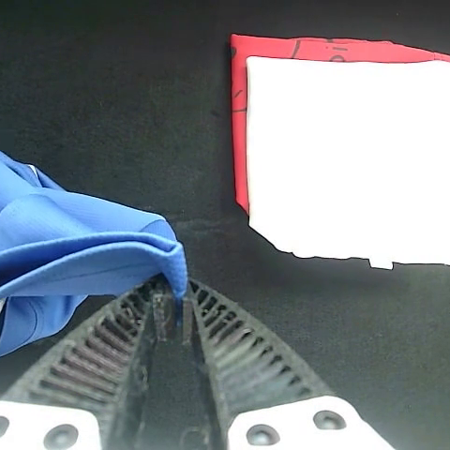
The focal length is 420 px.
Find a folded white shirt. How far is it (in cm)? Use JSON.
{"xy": [363, 159], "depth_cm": 29.7}
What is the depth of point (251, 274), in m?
0.322
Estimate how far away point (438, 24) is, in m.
0.357
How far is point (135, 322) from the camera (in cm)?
10.8
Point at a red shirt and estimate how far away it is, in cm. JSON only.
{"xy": [240, 112], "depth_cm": 31.3}
